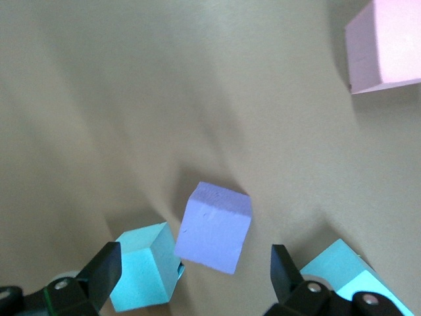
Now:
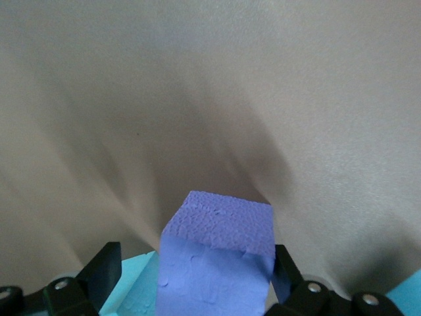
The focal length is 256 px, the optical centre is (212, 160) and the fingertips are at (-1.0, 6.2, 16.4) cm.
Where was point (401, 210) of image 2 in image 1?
[325, 205]
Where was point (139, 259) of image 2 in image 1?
[155, 227]
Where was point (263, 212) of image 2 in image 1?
[245, 198]
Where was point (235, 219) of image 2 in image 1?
[229, 199]
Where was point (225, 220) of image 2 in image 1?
[223, 199]
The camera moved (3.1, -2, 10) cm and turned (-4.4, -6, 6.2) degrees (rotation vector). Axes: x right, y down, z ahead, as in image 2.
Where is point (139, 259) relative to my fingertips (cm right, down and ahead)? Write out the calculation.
Same point in image 1: (155, 227)
Lens distortion: small
Corrected for the turn = (155, 227) rotated by (4.4, 6, -6.2) degrees = (190, 210)
Disparity in x = 190 - 139 = 51 px
Pixels from centre = 190 - 212 = -22 px
Depth = (focal length × move right - pixels from centre × move ahead) / disparity = (256 × 3.1 - (-22) × 10) / 51 = (793.6 - (-220)) / 51 = 1013.6 / 51 = 19.9 cm
Right of the camera = (x - centre x) × depth / focal length = (139 - 212) × 19.9 / 256 = -5.7 cm
Down from the camera = (y - centre y) × depth / focal length = (259 - 160) × 19.9 / 256 = 7.7 cm
From the fingertips = (right, down, depth) - fingertips = (-5.7, 7.7, 19.9) - (-1.0, 6.2, 16.4) = (-4.7, 1.5, 3.5) cm
Between the fingers? no
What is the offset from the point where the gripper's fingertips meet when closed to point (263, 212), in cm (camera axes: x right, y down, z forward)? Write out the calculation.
Same point in image 1: (245, 198)
Lens distortion: small
Corrected for the turn = (245, 198) rotated by (4.4, 6, -6.2) degrees = (275, 173)
Disparity in y = 173 - 212 = -39 px
Pixels from centre = 173 - 160 = 13 px
Depth = (focal length × move down - pixels from centre × move ahead) / disparity = (256 × (-2) - 13 × 10) / (-39) = (-512 - 130) / (-39) = -642 / (-39) = 16.5 cm
Right of the camera = (x - centre x) × depth / focal length = (263 - 212) × 16.5 / 256 = 3.3 cm
Down from the camera = (y - centre y) × depth / focal length = (212 - 160) × 16.5 / 256 = 3.4 cm
From the fingertips = (right, down, depth) - fingertips = (3.3, 3.4, 16.5) - (-1.0, 6.2, 16.4) = (4.3, -2.8, 0.1) cm
Between the fingers? no
